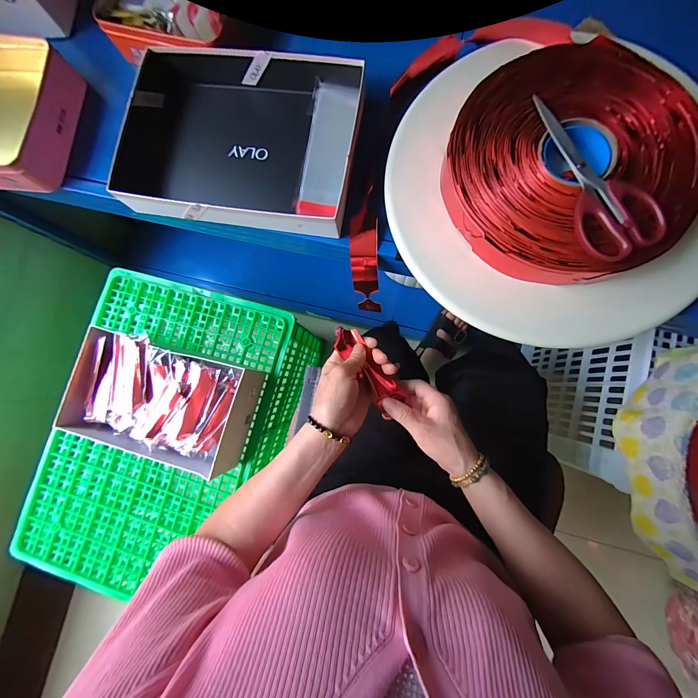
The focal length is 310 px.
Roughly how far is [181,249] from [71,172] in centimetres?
47.3

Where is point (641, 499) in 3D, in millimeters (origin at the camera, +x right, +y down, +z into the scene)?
(381, 196, 398)

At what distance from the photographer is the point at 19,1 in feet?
1.468

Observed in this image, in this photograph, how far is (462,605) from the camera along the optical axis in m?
0.206

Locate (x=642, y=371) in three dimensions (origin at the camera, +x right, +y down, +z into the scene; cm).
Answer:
(45.5, 3.4, 47.4)

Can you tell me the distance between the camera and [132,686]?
171mm

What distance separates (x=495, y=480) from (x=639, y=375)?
1.134 feet

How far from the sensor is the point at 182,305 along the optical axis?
681mm

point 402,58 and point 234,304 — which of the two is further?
point 234,304

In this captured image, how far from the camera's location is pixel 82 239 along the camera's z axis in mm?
876

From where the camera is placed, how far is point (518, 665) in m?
0.183

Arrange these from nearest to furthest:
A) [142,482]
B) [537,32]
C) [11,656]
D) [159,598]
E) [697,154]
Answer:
[159,598] → [697,154] → [537,32] → [142,482] → [11,656]

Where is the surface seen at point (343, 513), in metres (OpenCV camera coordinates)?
(-0.005, 0.174, 0.325)

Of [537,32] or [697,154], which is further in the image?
[537,32]

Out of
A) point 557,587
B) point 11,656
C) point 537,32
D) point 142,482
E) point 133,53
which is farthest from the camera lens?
point 11,656

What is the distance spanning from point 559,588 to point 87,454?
852 mm

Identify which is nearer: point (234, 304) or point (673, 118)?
point (673, 118)

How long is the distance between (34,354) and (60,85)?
2.851 feet

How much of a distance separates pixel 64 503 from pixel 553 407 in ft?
3.554

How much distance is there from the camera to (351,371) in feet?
1.124

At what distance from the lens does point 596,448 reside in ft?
1.693

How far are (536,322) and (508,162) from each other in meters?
0.188

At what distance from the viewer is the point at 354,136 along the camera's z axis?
0.389 meters
